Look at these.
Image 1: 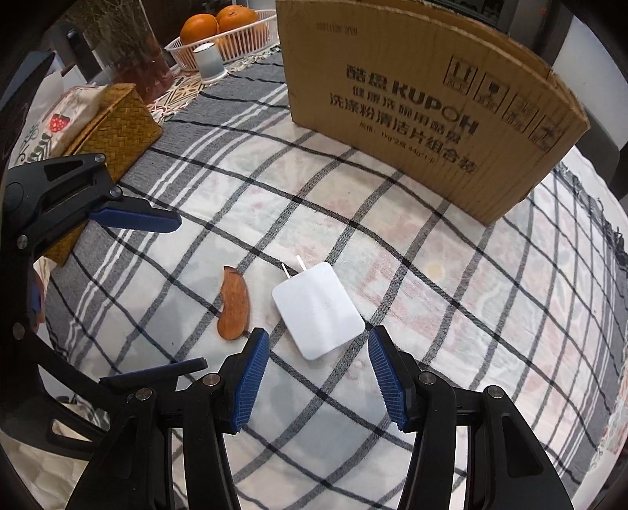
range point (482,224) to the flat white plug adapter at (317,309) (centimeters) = 18
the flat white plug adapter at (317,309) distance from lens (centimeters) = 15
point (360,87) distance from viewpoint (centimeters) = 15
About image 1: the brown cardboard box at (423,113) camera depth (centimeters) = 13
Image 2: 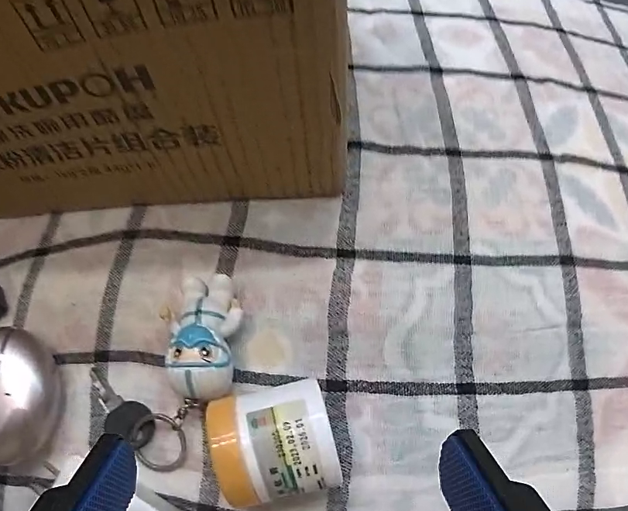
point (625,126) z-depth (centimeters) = 24
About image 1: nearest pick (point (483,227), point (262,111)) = point (483,227)
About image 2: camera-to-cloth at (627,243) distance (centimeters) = 21
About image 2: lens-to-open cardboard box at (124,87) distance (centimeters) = 15
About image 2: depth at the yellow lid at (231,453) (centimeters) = 14
